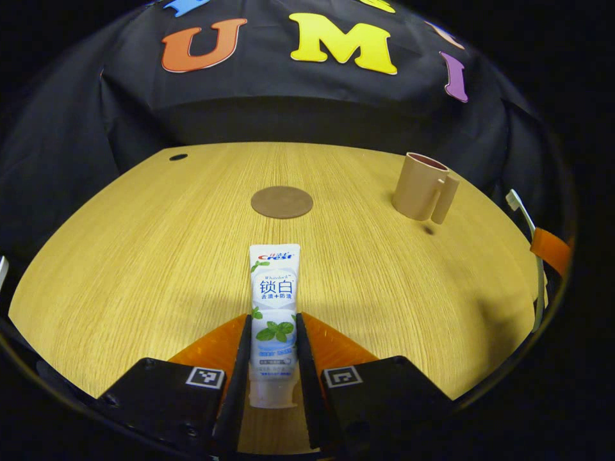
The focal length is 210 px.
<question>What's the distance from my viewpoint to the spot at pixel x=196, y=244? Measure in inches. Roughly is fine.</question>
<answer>8 inches.</answer>
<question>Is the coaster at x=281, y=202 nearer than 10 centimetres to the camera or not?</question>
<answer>No.</answer>
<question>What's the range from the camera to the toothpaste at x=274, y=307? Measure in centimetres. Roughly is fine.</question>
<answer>13 centimetres.</answer>
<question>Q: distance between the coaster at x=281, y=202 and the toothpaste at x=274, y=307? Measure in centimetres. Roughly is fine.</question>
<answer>21 centimetres.</answer>
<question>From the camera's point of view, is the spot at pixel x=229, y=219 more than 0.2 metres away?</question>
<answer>Yes.</answer>
